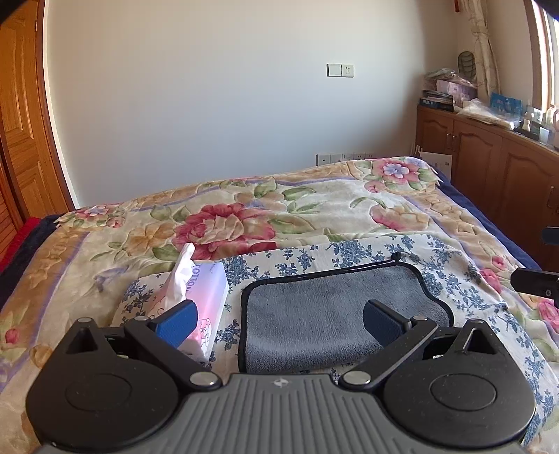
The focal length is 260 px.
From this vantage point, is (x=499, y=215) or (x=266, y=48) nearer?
(x=499, y=215)

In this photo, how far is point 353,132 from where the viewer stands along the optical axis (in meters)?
1.495

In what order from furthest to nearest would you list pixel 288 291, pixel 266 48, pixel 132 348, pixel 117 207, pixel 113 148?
pixel 113 148
pixel 266 48
pixel 117 207
pixel 288 291
pixel 132 348

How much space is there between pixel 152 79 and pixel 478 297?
166.7 cm

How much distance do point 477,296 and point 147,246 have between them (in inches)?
28.03

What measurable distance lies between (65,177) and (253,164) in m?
1.317

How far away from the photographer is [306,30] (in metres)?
1.114

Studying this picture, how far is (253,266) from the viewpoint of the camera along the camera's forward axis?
18.39 inches

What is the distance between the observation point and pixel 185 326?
12.2 centimetres

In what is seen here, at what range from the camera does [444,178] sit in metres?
0.805

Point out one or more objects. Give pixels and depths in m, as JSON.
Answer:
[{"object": "towel", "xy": [335, 314], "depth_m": 0.349}, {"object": "wooden cabinet", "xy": [489, 168], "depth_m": 0.954}, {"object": "tissue box", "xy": [206, 297], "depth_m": 0.332}, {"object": "blue-flowered cloth", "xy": [349, 251], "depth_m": 0.479}]

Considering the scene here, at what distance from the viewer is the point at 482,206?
106.3 centimetres

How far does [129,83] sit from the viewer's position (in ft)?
3.612

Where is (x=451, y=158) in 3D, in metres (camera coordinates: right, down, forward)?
(0.991, -0.488, 1.235)

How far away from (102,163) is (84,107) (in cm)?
40.6

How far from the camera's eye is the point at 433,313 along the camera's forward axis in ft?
0.962

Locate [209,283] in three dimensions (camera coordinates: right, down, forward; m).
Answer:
(-0.103, 0.058, 0.355)

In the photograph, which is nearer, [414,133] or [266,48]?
[266,48]
